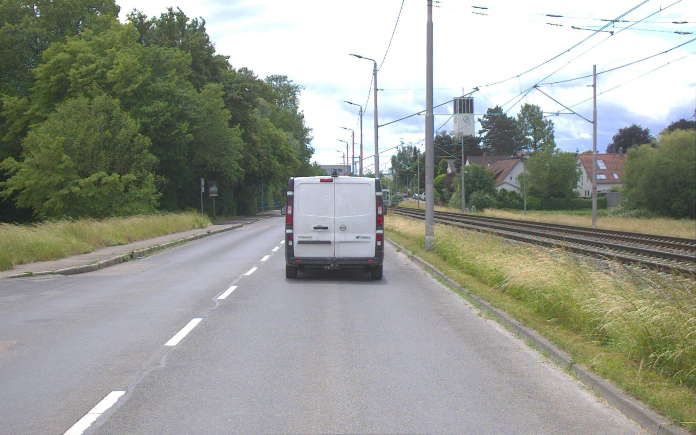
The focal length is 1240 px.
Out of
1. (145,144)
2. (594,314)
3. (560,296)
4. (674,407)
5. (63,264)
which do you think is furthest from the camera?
(145,144)

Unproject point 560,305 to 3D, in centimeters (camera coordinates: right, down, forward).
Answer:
(247, 105, 1427)

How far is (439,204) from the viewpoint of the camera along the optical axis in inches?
1258

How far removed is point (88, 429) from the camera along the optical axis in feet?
27.0

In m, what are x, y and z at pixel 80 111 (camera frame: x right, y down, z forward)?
(-15.82, -6.03, 74.17)

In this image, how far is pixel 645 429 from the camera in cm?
852

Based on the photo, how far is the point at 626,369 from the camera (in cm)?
1039

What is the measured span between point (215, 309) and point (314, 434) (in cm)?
889

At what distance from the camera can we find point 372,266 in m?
22.3

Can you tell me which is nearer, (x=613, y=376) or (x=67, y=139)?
(x=613, y=376)

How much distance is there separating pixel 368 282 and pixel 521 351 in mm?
10444

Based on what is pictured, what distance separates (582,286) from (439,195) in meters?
19.4

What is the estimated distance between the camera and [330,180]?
2224cm

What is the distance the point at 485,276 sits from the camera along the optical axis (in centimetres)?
2323

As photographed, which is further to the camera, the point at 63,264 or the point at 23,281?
the point at 63,264

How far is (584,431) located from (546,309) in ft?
24.5

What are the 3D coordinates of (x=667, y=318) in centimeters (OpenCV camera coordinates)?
(212, 69, 815)

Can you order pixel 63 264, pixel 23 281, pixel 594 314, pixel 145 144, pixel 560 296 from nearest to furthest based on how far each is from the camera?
pixel 594 314 → pixel 560 296 → pixel 23 281 → pixel 63 264 → pixel 145 144

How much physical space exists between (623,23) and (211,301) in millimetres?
17535

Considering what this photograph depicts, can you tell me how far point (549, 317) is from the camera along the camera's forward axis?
1539cm

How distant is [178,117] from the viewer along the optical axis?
7864 cm

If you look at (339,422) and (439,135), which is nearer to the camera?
(339,422)

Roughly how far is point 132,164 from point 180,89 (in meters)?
5.73
